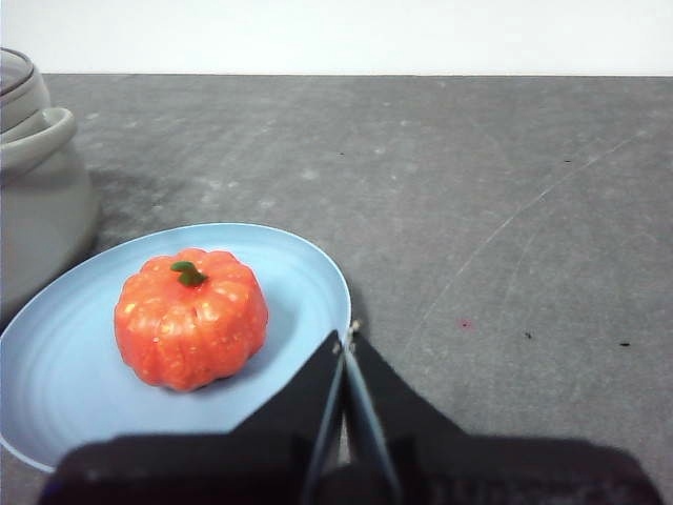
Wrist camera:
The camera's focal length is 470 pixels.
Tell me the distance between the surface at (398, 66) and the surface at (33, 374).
63.4 cm
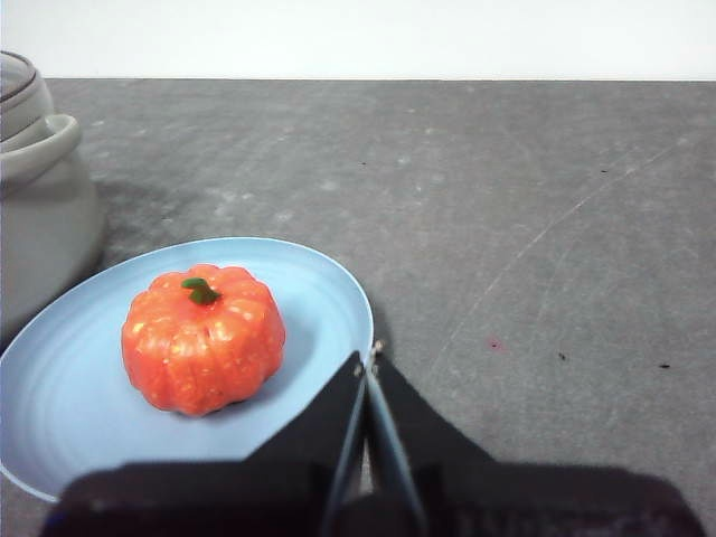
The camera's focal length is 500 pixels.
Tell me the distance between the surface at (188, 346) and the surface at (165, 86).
65.8 cm
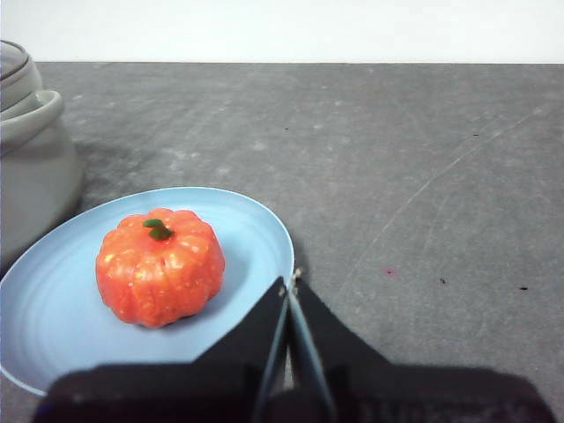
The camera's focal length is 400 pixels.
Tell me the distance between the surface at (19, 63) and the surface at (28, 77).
1.6 cm
